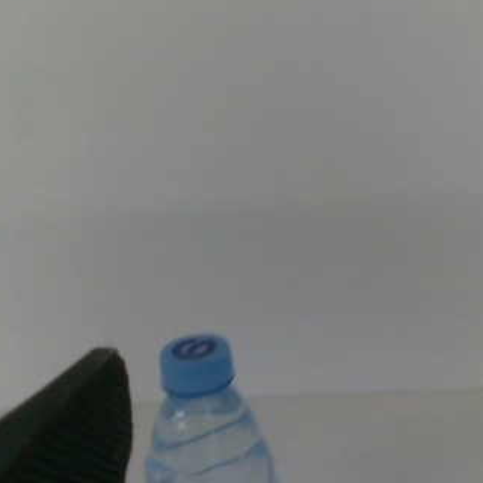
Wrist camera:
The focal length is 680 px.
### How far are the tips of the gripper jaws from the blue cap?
184 mm

